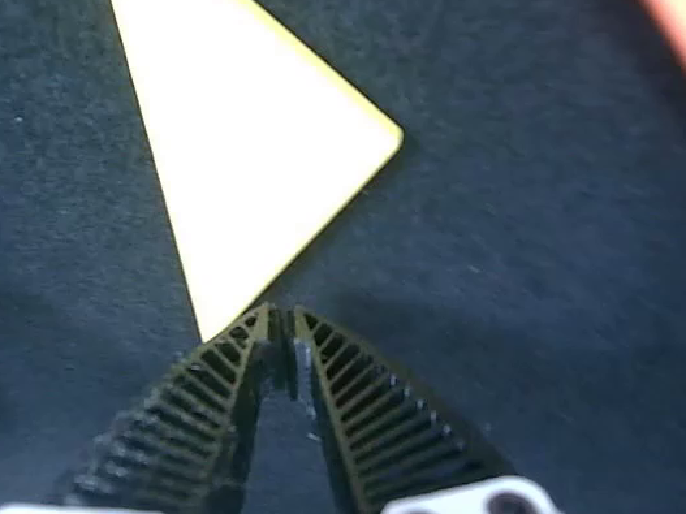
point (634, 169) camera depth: 11.5 cm.
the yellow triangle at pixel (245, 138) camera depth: 12.1 cm.
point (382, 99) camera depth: 11.3 cm.
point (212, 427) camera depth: 9.5 cm.
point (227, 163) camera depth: 12.5 cm.
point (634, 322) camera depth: 13.1 cm.
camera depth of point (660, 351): 13.5 cm.
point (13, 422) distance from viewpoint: 17.7 cm.
